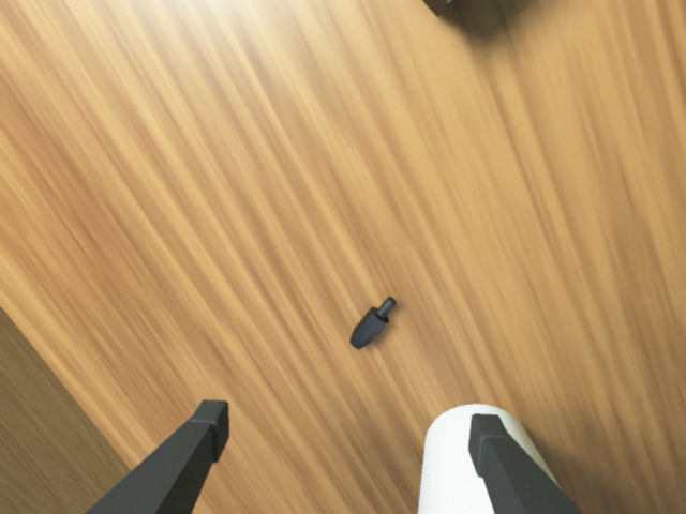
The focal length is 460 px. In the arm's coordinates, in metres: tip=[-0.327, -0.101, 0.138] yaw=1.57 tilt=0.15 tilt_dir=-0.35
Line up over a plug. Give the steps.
Plug: pixel (371, 324)
Where the gripper would land: (360, 323)
Gap right in the picture ≈ 0.005 m
Gap up in the picture ≈ 0.002 m
Picture right, in the arm's axes = (cos(yaw), sin(yaw)) = (cos(1.57), sin(1.57)) = (0.001, 1.000)
Picture up, in the arm's axes = (-sin(yaw), cos(yaw)) = (-1.000, 0.001)
Move = gap right * picture right + gap up * picture up = 0.005 * (0.001, 1.000) + 0.002 * (-1.000, 0.001) = (-0.002, 0.005) m
Goal = tip + move = (-0.327, -0.101) + (-0.002, 0.005) = (-0.329, -0.096) m
Distance to move = sqrt((-0.002)^2 + 0.005^2) = 0.005 m
Already lined up (within 0.02 m)? 0.005 < 0.02, so yes
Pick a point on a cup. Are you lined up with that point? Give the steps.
Cup: pixel (455, 467)
Where the gripper would land: (360, 323)
Gap right in the picture ≈ 0.048 m
Gap up in the picture ≈ -0.050 m
Picture right, in the arm's axes = (cos(yaw), sin(yaw)) = (cos(1.57), sin(1.57)) = (0.001, 1.000)
Picture up, in the arm's axes = (-sin(yaw), cos(yaw)) = (-1.000, 0.001)
Move = gap right * picture right + gap up * picture up = 0.048 * (0.001, 1.000) + (-0.050) * (-1.000, 0.001) = (0.050, 0.048) m
Goal = tip + move = (-0.327, -0.101) + (0.050, 0.048) = (-0.277, -0.053) m
Distance to move = sqrt(0.050^2 + 0.048^2) = 0.069 m
Lined up (within 0.02 m)? 0.069 >= 0.02, so no
